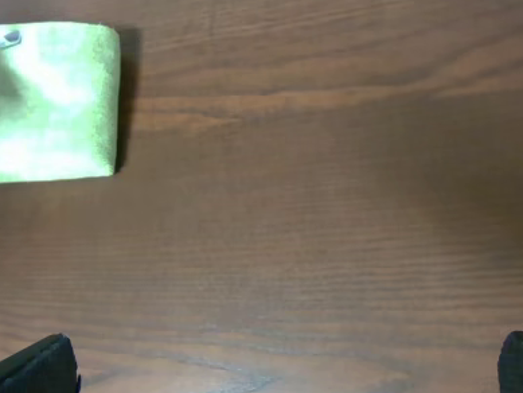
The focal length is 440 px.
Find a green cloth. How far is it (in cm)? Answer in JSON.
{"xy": [30, 129], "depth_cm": 33.0}
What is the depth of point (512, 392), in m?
0.087
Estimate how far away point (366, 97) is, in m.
0.308
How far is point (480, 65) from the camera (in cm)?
29.4
